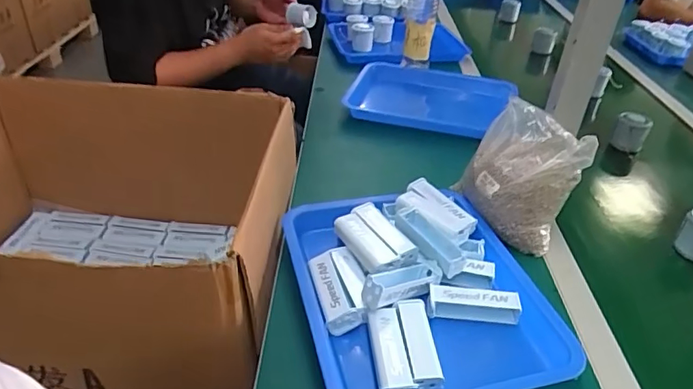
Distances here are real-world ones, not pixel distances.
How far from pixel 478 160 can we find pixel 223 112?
1.299ft

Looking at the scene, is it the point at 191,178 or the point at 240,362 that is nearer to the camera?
the point at 240,362

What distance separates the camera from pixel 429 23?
1.115m

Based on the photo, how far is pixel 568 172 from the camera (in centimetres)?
64.5

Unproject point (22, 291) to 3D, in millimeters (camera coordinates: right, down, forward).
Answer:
(-310, 93, 504)

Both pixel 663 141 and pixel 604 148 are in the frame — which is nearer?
pixel 604 148

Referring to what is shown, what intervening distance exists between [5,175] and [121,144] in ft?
0.676

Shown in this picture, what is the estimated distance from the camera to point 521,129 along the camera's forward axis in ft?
2.256

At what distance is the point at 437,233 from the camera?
2.078ft

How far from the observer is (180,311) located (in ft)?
1.680

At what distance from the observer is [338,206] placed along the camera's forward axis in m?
0.698

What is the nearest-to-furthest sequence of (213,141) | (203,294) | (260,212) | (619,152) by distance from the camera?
(203,294)
(260,212)
(213,141)
(619,152)

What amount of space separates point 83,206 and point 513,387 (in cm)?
79.8

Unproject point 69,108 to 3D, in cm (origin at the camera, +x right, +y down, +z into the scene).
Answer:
(-44.3, -13.8, 84.5)

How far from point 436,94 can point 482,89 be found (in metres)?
0.103

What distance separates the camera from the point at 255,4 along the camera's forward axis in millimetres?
1383

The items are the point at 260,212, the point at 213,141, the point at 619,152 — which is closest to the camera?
the point at 260,212

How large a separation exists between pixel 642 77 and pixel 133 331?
1.535 meters

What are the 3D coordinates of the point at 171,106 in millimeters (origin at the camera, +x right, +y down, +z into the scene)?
(-275, -138, 826)

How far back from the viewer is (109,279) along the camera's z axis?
493 millimetres

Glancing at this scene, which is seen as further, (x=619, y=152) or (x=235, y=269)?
(x=619, y=152)

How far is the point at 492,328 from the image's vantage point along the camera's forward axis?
57.6 centimetres

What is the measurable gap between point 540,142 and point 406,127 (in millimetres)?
349
